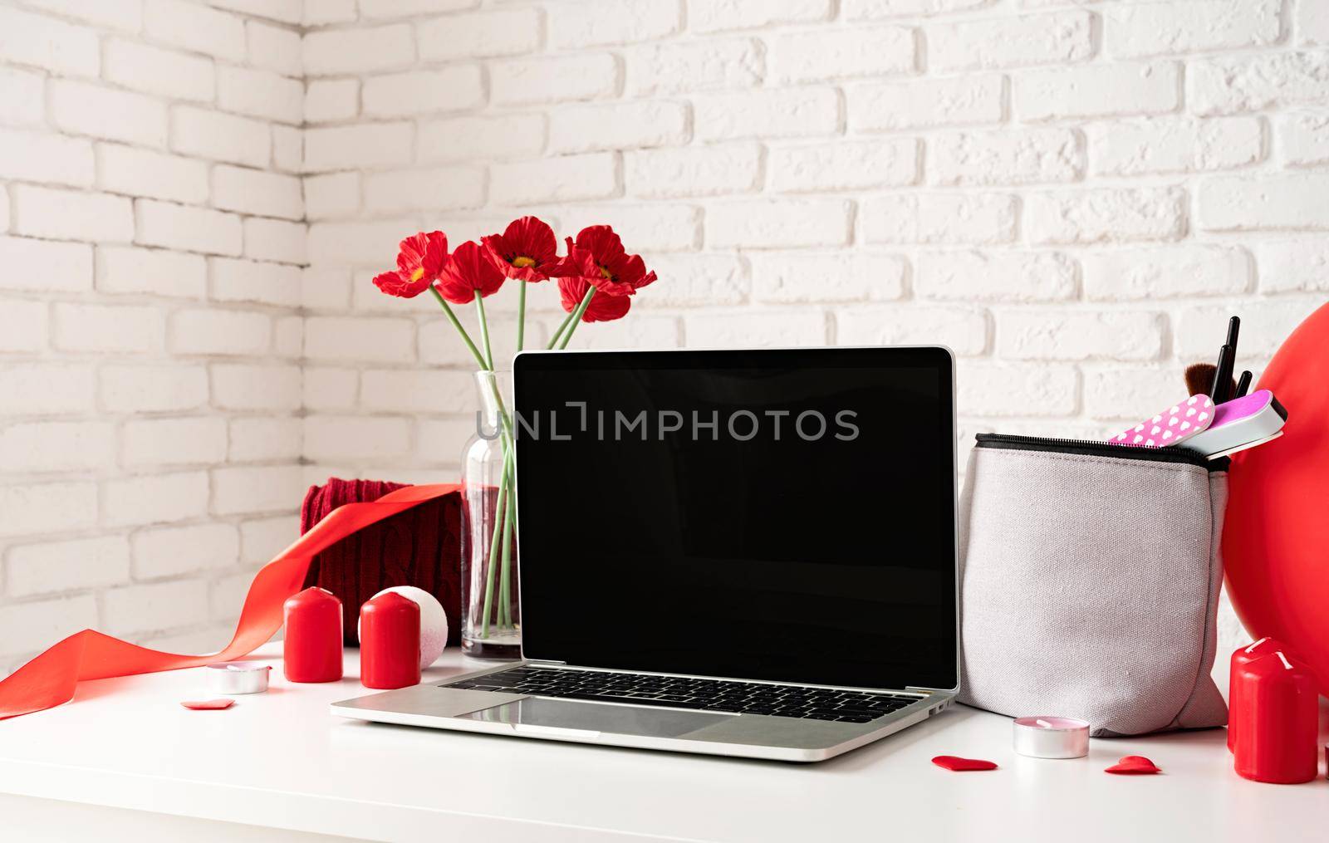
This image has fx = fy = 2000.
Query: How long is the clear glass vase physically?
Result: 0.20 m.
Query: How long do you think the red pillar candle @ (1276, 721) is?
Result: 0.07 m.
Query: Please, the length of the red flower bouquet?
Result: 0.31 m.
